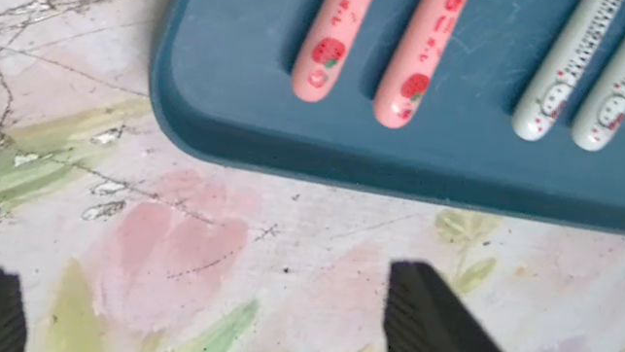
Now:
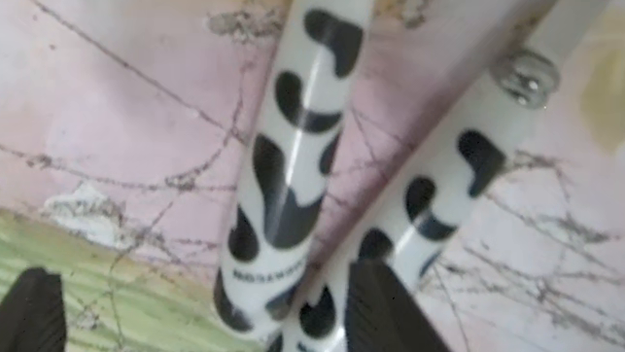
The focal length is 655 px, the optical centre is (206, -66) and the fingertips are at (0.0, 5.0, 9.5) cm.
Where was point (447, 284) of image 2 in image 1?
[1, 44]
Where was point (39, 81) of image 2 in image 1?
out of view
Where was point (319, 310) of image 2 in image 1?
out of view
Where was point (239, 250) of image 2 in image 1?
out of view
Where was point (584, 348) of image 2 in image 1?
[115, 10]
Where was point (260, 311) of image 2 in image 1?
out of view
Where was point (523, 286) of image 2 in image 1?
[35, 10]
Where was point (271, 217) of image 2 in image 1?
out of view
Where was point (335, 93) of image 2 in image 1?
out of view
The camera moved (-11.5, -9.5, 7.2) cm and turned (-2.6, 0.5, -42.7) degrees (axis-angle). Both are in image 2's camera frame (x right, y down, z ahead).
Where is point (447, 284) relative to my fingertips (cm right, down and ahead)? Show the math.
In image 1: (1, 44)
Lens distortion: small
Corrected for the turn = (1, 44) rotated by (2.6, -0.5, 42.7) degrees = (-14, -153)
Shift in x = -14 - 447 = -461 px
Pixels from centre = -14 - 206 = -220 px
Depth = (focal length * move right - pixels from centre * move ahead) / shift = (655 * (-11.5) - (-220) * 7.2) / (-461) = (-7532.5 - (-1584)) / (-461) = -5948.5 / (-461) = 12.9 cm
Right of the camera ~ 4.8 cm
Down from the camera ~ 6.5 cm
Offset = (right, down, depth) - fingertips = (4.8, 6.5, 12.9) - (0.0, 5.0, 9.5) = (4.8, 1.5, 3.4) cm
Between the fingers? no
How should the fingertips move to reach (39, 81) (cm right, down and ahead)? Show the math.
In image 1: out of view, so can't triangulate
Depth by eye ~ 11.3 cm
Right of the camera = (x - centre x) * depth / focal length = (39 - 206) * 11.3 / 655 = -2.9 cm
Down from the camera = (y - centre y) * depth / focal length = (81 - (-66)) * 11.3 / 655 = 2.5 cm
Offset = (right, down, depth) - fingertips = (-2.9, 2.5, 11.3) - (0.0, 5.0, 9.5) = (-2.9, -2.5, 1.8) cm
Between the fingers? no
